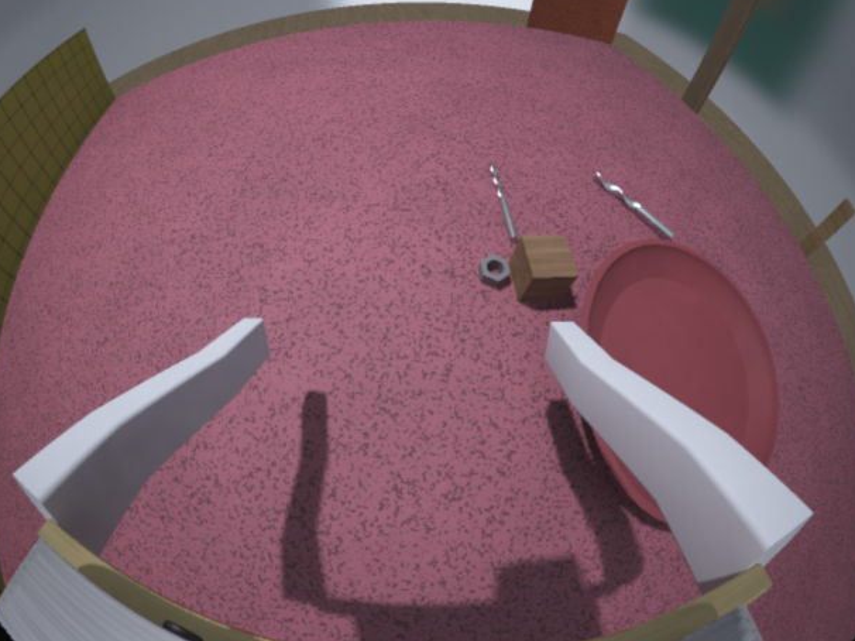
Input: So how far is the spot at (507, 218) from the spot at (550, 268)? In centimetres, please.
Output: 6.0
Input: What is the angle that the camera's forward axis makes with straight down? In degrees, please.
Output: 24
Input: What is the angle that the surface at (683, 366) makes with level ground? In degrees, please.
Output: 0
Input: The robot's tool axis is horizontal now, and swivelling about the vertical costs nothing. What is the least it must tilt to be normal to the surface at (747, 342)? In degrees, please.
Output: 52
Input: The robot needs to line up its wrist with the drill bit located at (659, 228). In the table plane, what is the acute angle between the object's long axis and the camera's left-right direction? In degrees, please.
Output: 45
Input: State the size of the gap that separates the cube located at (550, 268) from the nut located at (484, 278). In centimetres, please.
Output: 0.4
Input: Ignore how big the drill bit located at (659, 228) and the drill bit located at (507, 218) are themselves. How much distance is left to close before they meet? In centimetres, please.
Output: 8.7
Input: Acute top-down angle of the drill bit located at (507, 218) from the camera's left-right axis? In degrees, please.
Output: 85
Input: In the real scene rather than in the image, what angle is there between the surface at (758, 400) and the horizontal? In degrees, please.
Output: 38
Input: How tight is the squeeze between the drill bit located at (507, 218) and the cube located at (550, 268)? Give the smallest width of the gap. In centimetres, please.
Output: 1.6
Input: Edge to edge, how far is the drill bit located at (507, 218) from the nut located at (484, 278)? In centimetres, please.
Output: 2.1
